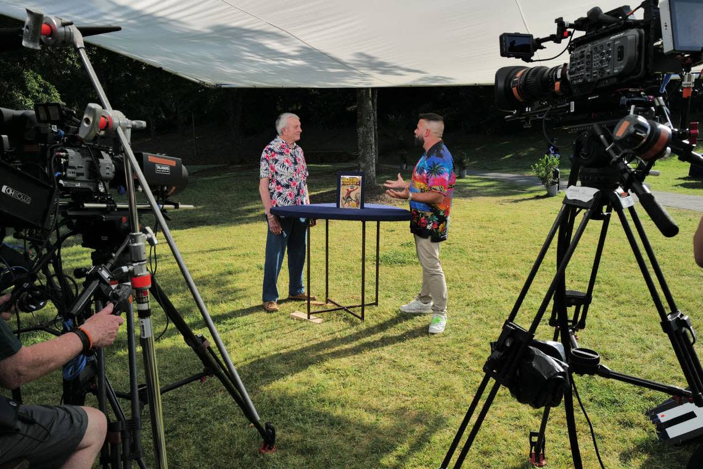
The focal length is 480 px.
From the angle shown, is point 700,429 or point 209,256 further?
point 209,256

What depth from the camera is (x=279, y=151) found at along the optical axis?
15.4 feet

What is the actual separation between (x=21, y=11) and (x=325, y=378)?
15.2ft

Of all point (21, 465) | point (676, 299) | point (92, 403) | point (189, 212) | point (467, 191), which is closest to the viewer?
point (21, 465)

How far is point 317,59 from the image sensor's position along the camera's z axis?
6.04m

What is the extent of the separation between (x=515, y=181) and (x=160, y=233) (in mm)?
11649

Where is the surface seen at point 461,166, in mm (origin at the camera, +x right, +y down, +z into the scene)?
(3964, -2443, 17203)

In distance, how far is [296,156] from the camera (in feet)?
15.9

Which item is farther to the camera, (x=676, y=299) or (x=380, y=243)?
(x=380, y=243)

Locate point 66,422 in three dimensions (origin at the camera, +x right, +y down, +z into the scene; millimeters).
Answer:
(-977, 646, 1641)

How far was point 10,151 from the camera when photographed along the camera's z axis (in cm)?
222

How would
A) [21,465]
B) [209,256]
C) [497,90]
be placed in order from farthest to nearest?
1. [209,256]
2. [497,90]
3. [21,465]

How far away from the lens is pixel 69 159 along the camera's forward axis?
194cm

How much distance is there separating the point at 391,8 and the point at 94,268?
3533 millimetres

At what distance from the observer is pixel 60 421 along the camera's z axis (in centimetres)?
163

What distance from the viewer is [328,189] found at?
1414 centimetres

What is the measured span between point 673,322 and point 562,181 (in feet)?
48.5

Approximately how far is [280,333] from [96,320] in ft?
8.53

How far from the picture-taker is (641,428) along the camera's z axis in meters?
2.85

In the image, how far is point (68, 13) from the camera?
4.59m

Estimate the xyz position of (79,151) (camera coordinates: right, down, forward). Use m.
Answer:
(-1.13, -0.35, 1.98)

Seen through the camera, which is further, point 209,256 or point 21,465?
point 209,256

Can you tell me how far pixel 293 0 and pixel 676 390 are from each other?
3924 millimetres
